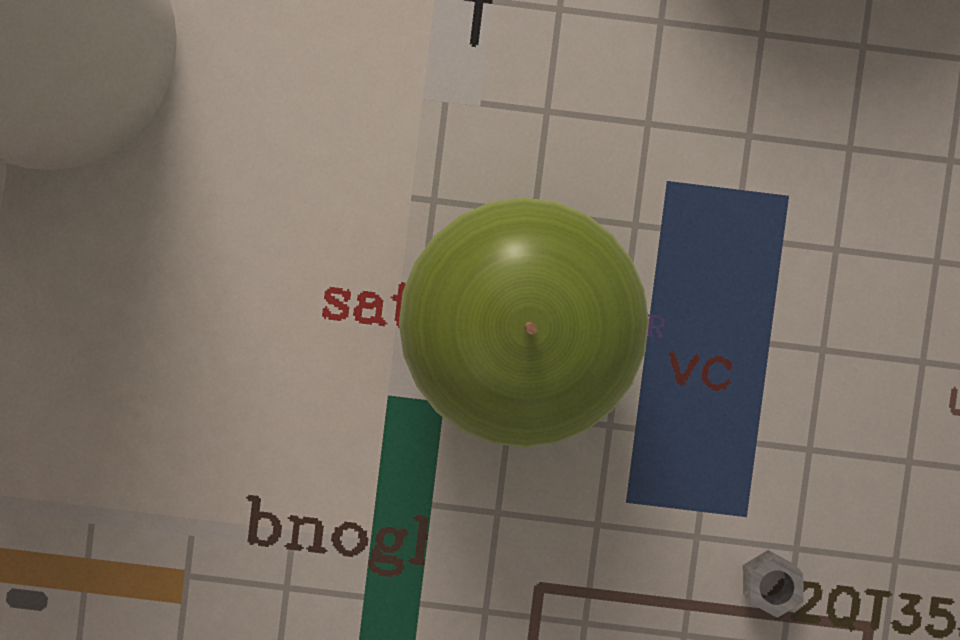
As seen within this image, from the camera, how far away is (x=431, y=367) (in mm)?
232

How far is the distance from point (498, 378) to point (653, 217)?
90 mm

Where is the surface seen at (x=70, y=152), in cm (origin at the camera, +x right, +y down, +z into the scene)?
(-11.9, -4.8, 26.4)

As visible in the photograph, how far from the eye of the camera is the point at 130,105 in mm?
264

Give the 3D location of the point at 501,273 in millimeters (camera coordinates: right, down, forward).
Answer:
(5, -11, 223)

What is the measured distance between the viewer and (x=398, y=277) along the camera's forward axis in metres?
0.283

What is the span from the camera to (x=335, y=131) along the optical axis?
28.2 centimetres

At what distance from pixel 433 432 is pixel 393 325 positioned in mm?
36

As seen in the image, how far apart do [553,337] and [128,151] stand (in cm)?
15.1

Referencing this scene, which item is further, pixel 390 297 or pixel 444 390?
pixel 390 297

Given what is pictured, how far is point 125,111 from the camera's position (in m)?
0.264

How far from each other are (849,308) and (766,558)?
0.081 meters

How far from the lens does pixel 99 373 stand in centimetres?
28.4

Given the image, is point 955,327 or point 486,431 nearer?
point 486,431

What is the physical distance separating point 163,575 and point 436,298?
136 mm

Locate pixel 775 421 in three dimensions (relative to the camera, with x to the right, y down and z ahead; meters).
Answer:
(0.092, 0.032, 0.285)

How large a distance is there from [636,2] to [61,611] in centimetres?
26.0

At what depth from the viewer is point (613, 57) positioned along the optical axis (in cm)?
28.1

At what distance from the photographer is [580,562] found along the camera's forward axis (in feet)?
0.938

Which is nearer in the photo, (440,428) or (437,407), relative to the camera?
(437,407)

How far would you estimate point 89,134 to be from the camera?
0.849ft
